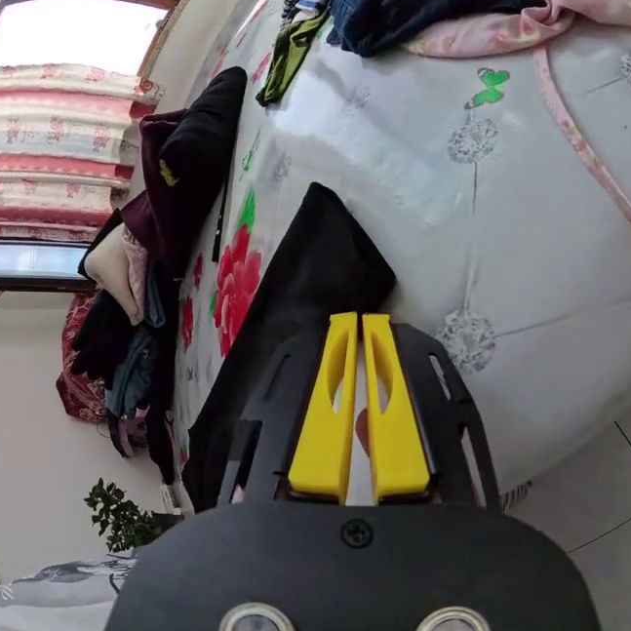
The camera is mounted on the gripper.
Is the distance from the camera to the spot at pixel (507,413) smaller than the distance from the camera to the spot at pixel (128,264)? yep
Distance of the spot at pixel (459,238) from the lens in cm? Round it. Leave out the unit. 13
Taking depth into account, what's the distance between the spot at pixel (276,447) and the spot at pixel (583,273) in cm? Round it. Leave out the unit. 13
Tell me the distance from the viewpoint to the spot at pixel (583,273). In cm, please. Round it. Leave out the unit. 8
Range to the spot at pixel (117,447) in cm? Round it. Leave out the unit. 121
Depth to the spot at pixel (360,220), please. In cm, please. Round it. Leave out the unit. 19
